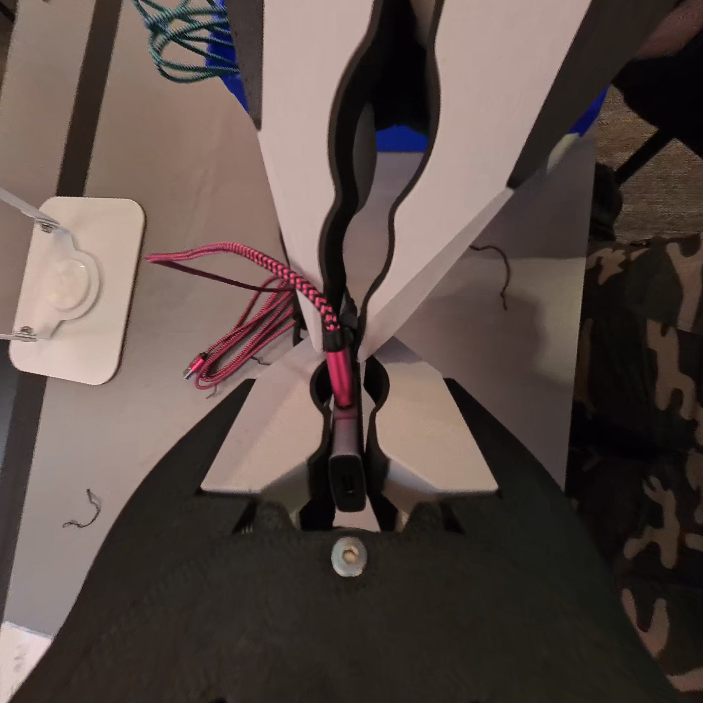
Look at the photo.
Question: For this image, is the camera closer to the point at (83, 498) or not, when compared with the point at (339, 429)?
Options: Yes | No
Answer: No

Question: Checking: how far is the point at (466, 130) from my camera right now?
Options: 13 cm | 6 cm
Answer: 6 cm

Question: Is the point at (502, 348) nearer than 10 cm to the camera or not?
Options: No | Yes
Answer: No

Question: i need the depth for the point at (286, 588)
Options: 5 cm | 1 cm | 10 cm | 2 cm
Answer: 5 cm

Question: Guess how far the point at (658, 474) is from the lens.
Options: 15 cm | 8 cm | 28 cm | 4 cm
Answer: 28 cm

